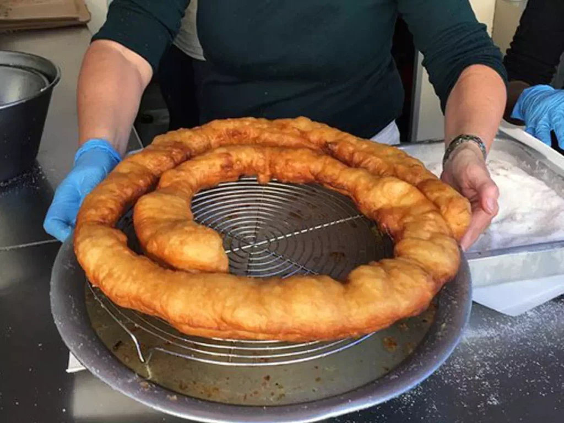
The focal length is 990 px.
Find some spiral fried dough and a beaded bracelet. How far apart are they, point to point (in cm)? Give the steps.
Spiral fried dough: at (260, 296), depth ≈ 117.0 cm
Beaded bracelet: at (462, 141), depth ≈ 156.8 cm
Difference across the image ≈ 37.5 cm
Depth difference = 156.8 - 117.0 = 39.8 cm
Straight-line distance = sqrt(difference across the image^2 + depth difference^2) = sqrt(37.5^2 + 39.8^2) = 54.7 cm
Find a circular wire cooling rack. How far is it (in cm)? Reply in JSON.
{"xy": [264, 253], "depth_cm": 131.0}
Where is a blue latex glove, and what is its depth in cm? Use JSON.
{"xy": [79, 185], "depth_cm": 148.9}
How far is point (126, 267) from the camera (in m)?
1.21
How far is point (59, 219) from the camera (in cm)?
146.5
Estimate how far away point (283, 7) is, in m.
1.79
